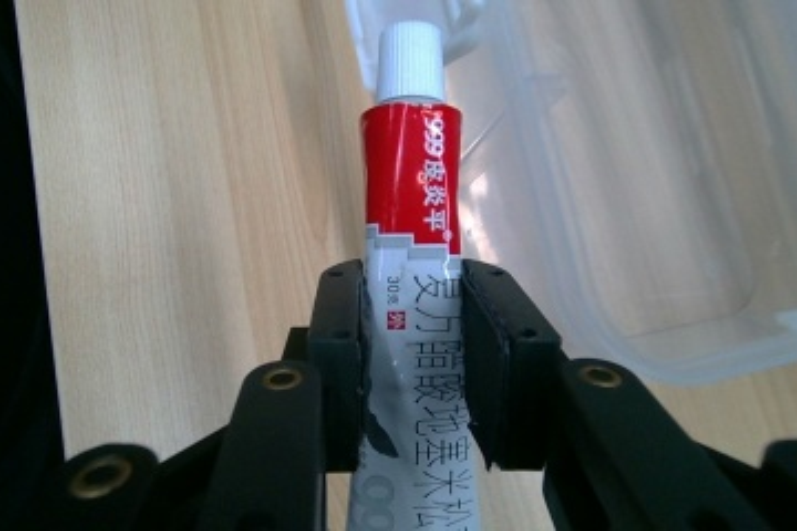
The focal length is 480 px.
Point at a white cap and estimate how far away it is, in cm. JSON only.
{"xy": [408, 40], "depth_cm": 10.9}
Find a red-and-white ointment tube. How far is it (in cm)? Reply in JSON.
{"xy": [412, 492], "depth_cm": 9.2}
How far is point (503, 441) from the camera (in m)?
0.077
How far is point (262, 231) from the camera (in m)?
0.226
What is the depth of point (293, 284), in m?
0.224
